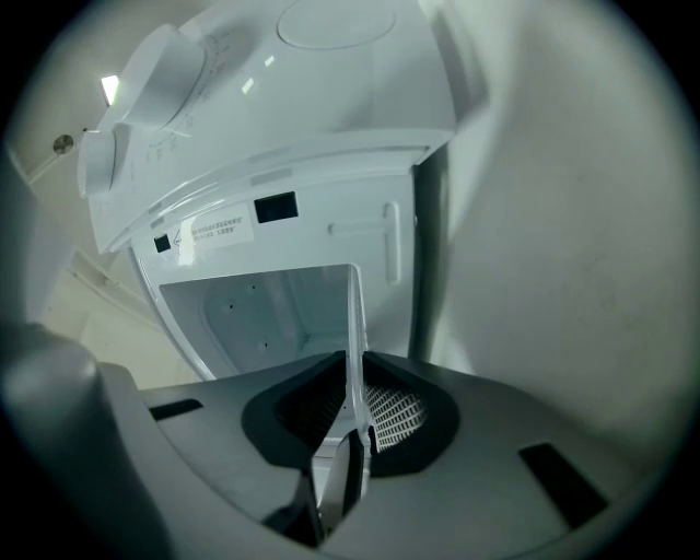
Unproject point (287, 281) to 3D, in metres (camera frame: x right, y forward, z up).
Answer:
(-0.152, 0.369, -0.012)

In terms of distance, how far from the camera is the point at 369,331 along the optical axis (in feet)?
0.32

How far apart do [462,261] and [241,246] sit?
0.11 metres

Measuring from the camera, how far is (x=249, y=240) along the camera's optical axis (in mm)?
76

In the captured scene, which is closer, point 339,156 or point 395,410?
point 339,156

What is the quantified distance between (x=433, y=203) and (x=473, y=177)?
0.03 meters

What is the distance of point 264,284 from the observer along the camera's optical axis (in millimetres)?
308

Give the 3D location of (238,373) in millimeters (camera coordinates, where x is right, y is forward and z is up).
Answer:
(-156, 182, -134)

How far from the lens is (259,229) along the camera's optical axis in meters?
0.07

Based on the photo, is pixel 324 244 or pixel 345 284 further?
pixel 345 284

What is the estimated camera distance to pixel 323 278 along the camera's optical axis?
372mm

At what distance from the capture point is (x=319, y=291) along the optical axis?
1.266 feet

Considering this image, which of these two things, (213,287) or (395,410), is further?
(213,287)

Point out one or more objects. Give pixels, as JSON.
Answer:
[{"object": "plate", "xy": [357, 329]}]

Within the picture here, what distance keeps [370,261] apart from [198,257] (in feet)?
0.34

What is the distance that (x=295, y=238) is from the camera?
0.07m

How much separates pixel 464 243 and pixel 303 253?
0.08 m

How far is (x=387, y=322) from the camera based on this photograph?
0.09 metres
